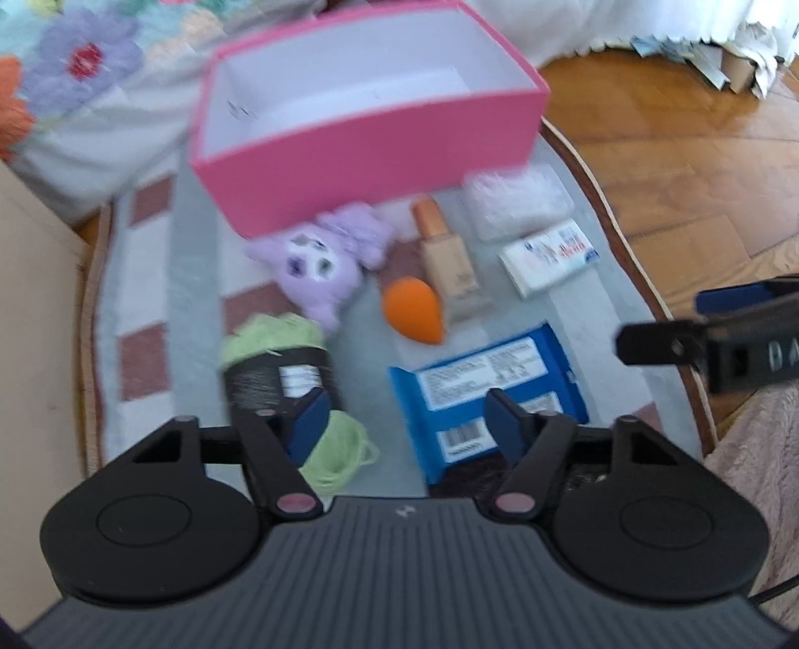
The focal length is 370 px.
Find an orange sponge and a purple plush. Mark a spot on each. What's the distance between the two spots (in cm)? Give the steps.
Orange sponge: pixel (412, 307), depth ≈ 26.0 cm
Purple plush: pixel (314, 262), depth ≈ 27.2 cm
Offset across the image ≈ 8.0 cm
Depth offset = 27.2 - 26.0 = 1.2 cm
Total distance = sqrt(offset across the image^2 + depth offset^2) = sqrt(8.0^2 + 1.2^2) = 8.1 cm
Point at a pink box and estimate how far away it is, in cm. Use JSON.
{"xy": [381, 132], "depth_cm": 25.2}
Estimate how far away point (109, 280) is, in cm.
32.1
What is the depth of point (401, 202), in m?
0.335
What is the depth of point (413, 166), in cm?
29.7
